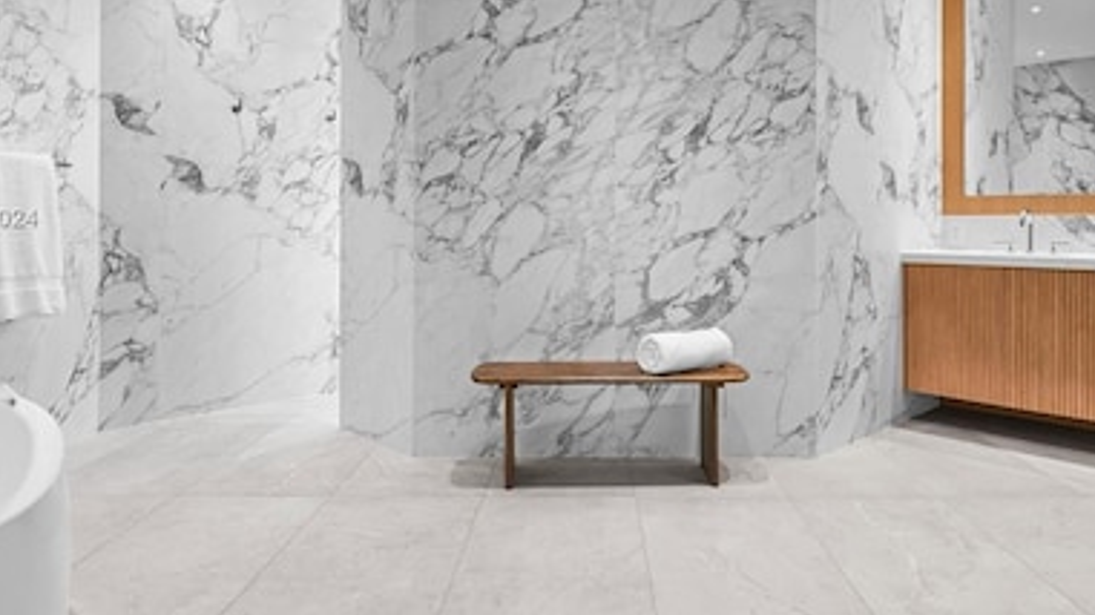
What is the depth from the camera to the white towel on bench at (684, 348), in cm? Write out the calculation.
Edges: (634, 356), (734, 347)
Physical span across the line of sight ≈ 36.9 cm
Span in the image = √((734 − 634)² + (356 − 347)²) = 100 px
Focal length ≈ 780 px
Depth = focal length × physical span / span in the image = 780 × 36.9 / 100 = 287.8 cm
